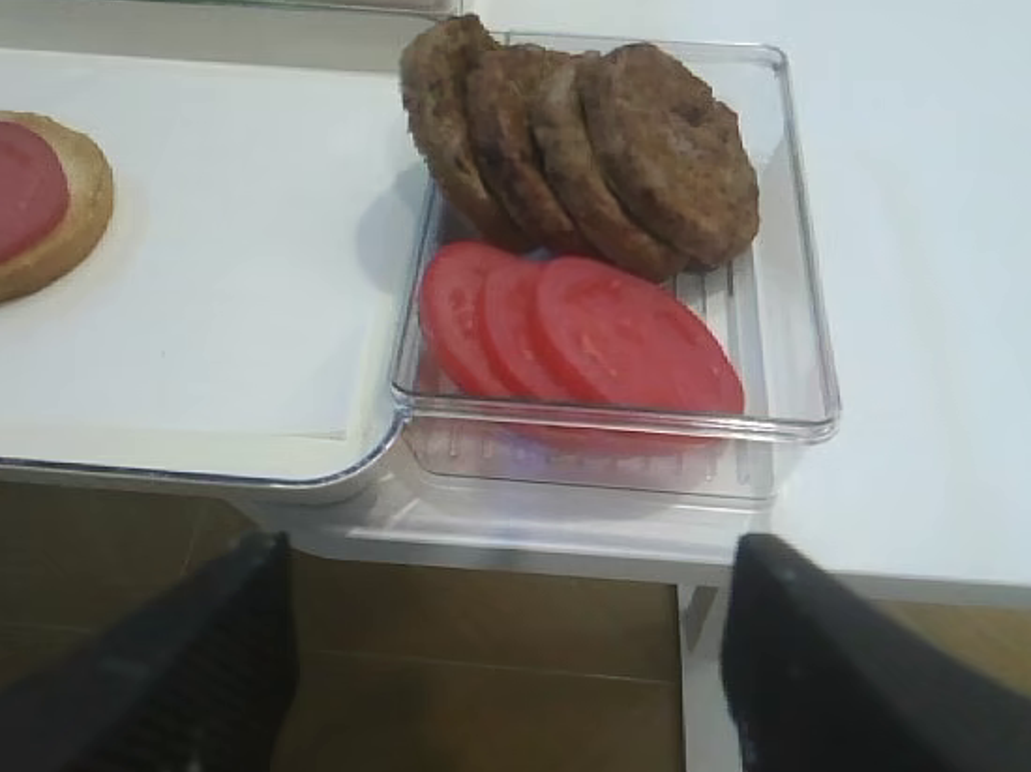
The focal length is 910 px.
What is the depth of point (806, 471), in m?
0.316
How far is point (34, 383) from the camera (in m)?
0.327
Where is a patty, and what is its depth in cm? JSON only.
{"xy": [670, 150], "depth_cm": 33.8}
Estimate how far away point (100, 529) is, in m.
1.218
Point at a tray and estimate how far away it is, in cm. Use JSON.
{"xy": [762, 304], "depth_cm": 35.7}
